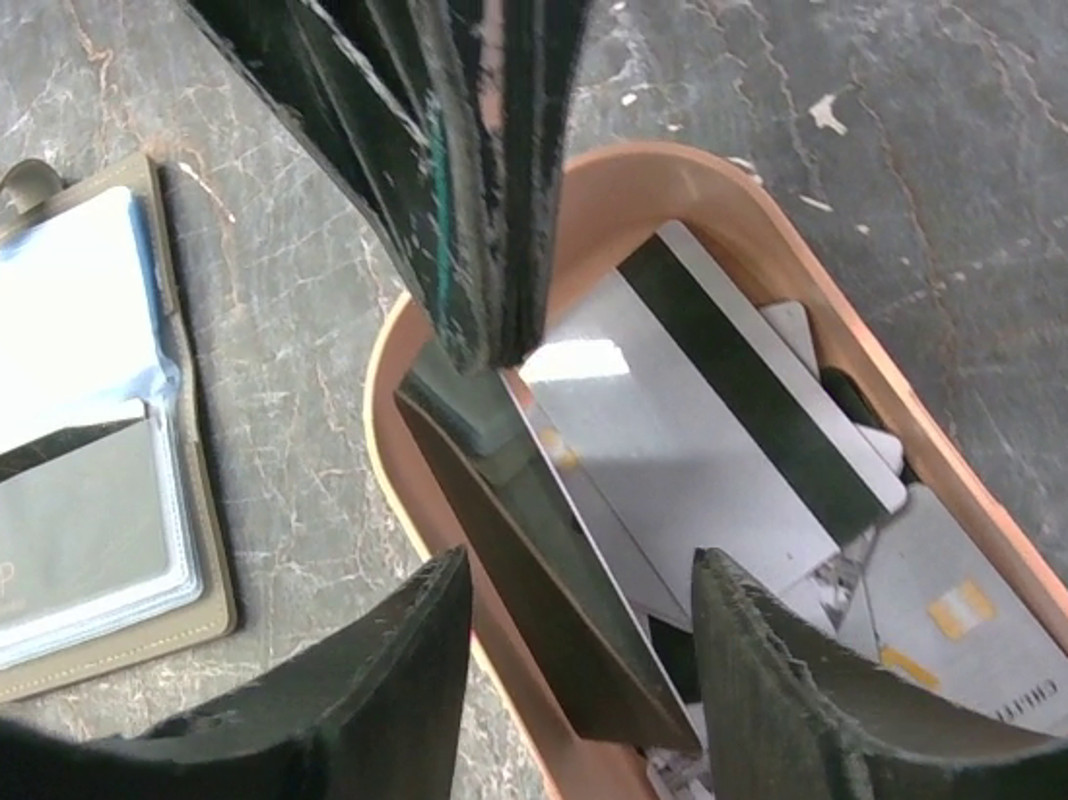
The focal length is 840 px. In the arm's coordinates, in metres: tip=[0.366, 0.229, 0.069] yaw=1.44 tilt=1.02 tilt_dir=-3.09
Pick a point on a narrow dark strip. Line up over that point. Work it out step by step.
Narrow dark strip: pixel (766, 408)
Spot straight below the gripper: (639, 562)
Error right in the picture ≈ 0.030 m
Error up in the picture ≈ 0.034 m
Picture right, in the arm's axes = (cos(yaw), sin(yaw)) = (cos(1.44), sin(1.44)) = (0.130, 0.991)
Picture up, in the arm's axes = (-sin(yaw), cos(yaw)) = (-0.991, 0.130)
Move = error right × picture right + error up × picture up = 0.030 × (0.130, 0.991) + 0.034 × (-0.991, 0.130) = (-0.030, 0.034) m
Target = tip + move = (0.366, 0.229) + (-0.030, 0.034) = (0.336, 0.263) m
Distance to move = √((-0.030)² + 0.034²) = 0.045 m
Lined up before moving (within 0.02 m)? 0.045 ≥ 0.02, so no
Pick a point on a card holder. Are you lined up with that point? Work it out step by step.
Card holder: pixel (86, 548)
Spot straight below the gripper: (639, 562)
Error right in the picture ≈ -0.172 m
Error up in the picture ≈ 0.004 m
Picture right, in the arm's axes = (cos(yaw), sin(yaw)) = (cos(1.44), sin(1.44)) = (0.130, 0.991)
Picture up, in the arm's axes = (-sin(yaw), cos(yaw)) = (-0.991, 0.130)
Move = error right × picture right + error up × picture up = -0.172 × (0.130, 0.991) + 0.004 × (-0.991, 0.130) = (-0.026, -0.170) m
Target = tip + move = (0.366, 0.229) + (-0.026, -0.170) = (0.340, 0.059) m
Distance to move = √((-0.026)² + (-0.170)²) = 0.172 m
Lined up (within 0.02 m)? 0.172 ≥ 0.02, so no
